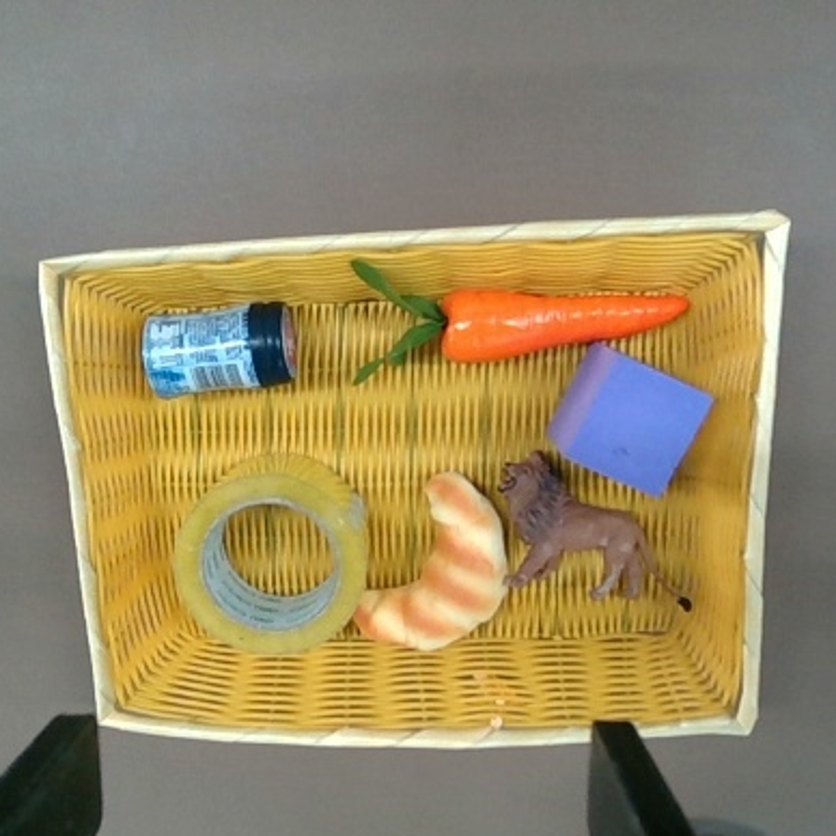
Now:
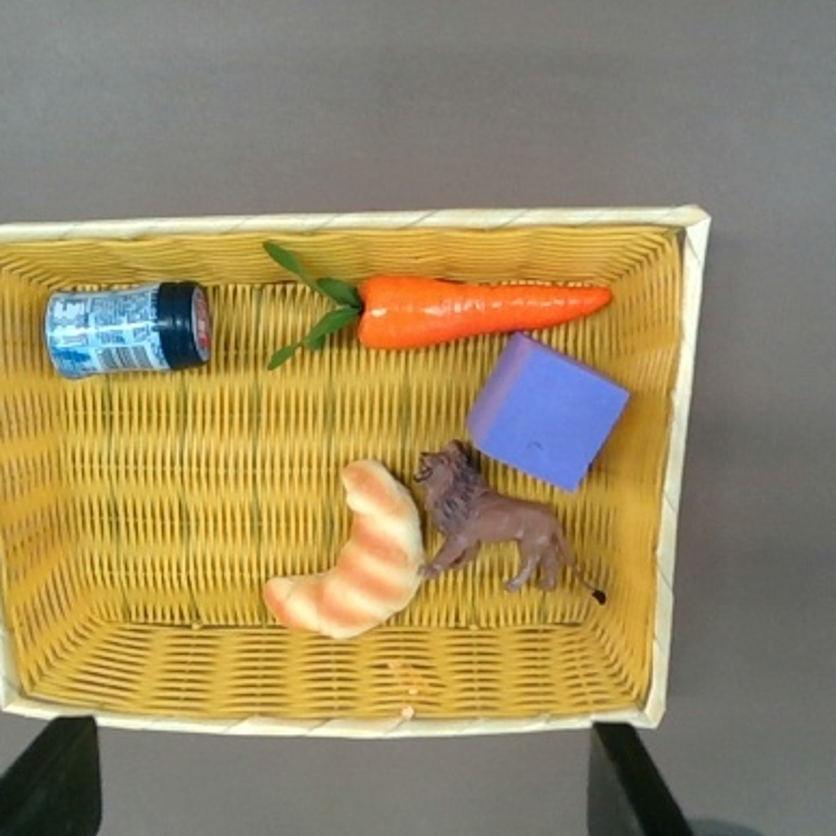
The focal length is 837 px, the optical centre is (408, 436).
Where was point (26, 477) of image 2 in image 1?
[121, 495]
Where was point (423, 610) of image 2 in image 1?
[506, 622]
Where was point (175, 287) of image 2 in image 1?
[265, 307]
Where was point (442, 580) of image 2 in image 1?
[525, 591]
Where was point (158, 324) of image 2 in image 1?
[250, 342]
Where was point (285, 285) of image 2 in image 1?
[367, 303]
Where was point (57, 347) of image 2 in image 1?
[153, 368]
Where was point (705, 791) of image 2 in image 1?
[796, 803]
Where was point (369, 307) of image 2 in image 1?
[452, 320]
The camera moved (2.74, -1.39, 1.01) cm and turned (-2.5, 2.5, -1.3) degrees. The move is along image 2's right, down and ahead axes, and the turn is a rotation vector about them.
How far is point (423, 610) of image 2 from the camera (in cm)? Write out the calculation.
Same point in image 1: (506, 622)
Lens distortion: small
Without the rotation = (506, 622) rotated by (2.5, -2.5, 1.3) degrees = (465, 585)
Parallax in x = 465 - 423 = 42 px
Pixels from centre = 465 - 408 = 57 px
Depth = (focal length * move right - pixels from centre * move ahead) / parallax = (837 * 2.74 - 57 * 1.01) / 42 = (2293.38 - 57.57) / 42 = 2235.81 / 42 = 53.2 cm
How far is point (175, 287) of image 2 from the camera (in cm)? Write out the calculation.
Same point in image 1: (265, 307)
Lens distortion: small
Without the rotation = (265, 307) rotated by (2.5, -2.5, 1.3) degrees = (229, 264)
Parallax in x = 229 - 175 = 54 px
Pixels from centre = 229 - 408 = -179 px
Depth = (focal length * move right - pixels from centre * move ahead) / parallax = (837 * 2.74 - (-179) * 1.01) / 54 = (2293.38 - (-180.79)) / 54 = 2474.17 / 54 = 45.8 cm
